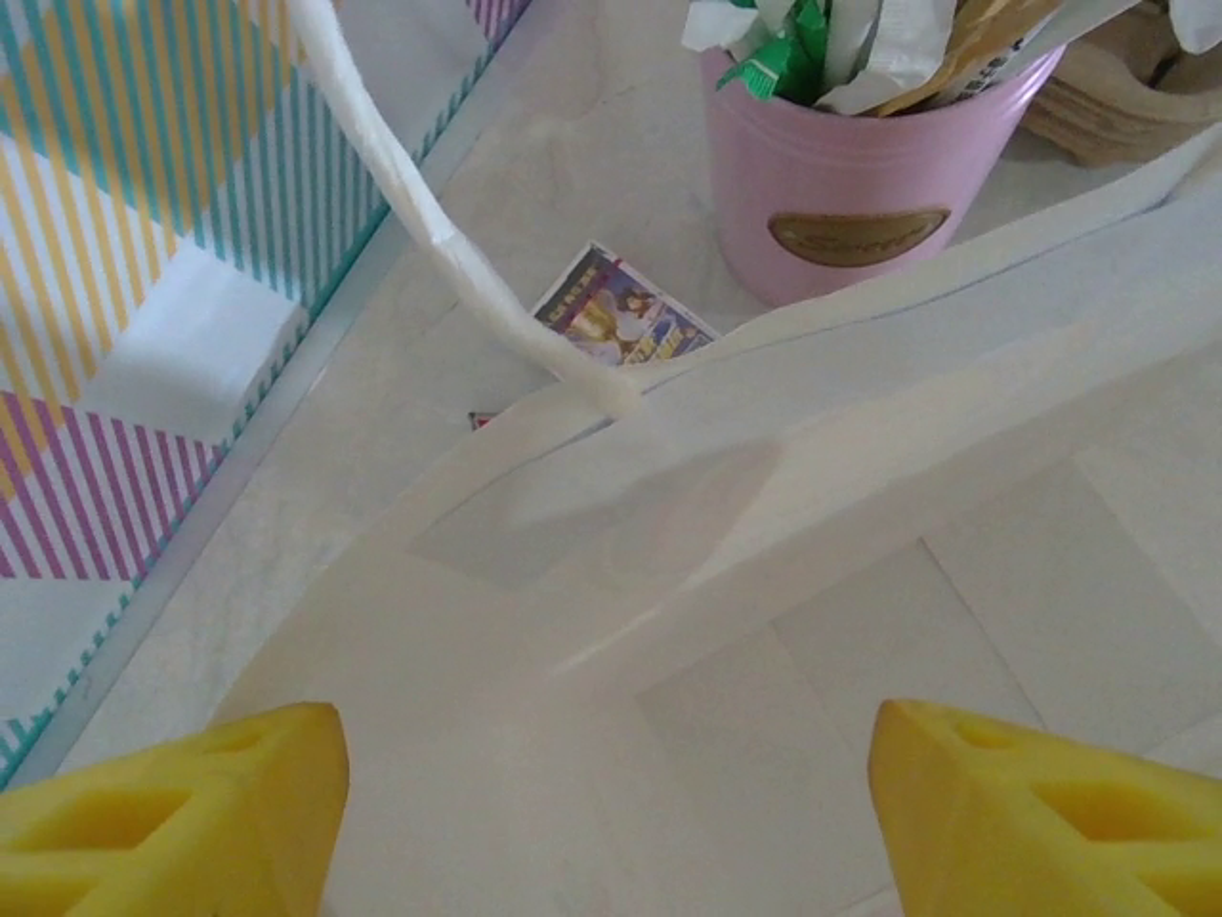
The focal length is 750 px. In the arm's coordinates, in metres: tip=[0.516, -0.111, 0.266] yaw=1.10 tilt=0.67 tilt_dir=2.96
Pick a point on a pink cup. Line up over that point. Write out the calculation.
Pink cup: at (829, 201)
Where the gripper would land: (727, 642)
Offset right in the image: about 0.044 m
Offset up in the image: about 0.138 m
Image right, in the arm's axes = (cos(yaw), sin(yaw)) = (cos(1.10), sin(1.10)) = (0.454, 0.891)
Image up, in the arm's axes = (-sin(yaw), cos(yaw)) = (-0.891, 0.454)
Move = offset right * image right + offset up * image up = 0.044 * (0.454, 0.891) + 0.138 * (-0.891, 0.454) = (-0.103, 0.102) m
Goal = tip + move = (0.516, -0.111) + (-0.103, 0.102) = (0.413, -0.009) m
Distance to move = sqrt((-0.103)^2 + 0.102^2) = 0.145 m
Lined up to begin with (within 0.02 m)? 0.145 >= 0.02, so no
